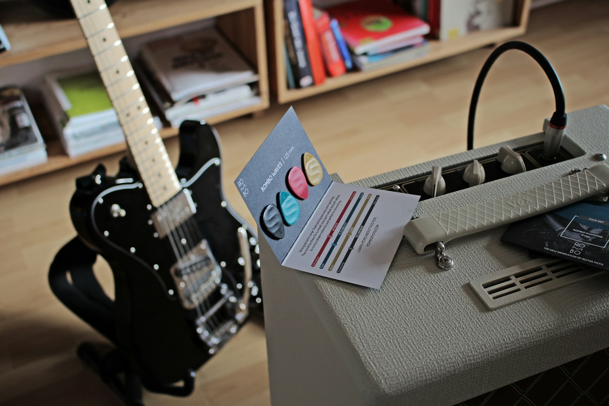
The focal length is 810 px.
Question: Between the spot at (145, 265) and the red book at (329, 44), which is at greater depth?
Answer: the red book at (329, 44)

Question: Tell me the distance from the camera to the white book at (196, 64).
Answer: approximately 185 cm

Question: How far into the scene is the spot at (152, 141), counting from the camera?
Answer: approximately 129 cm

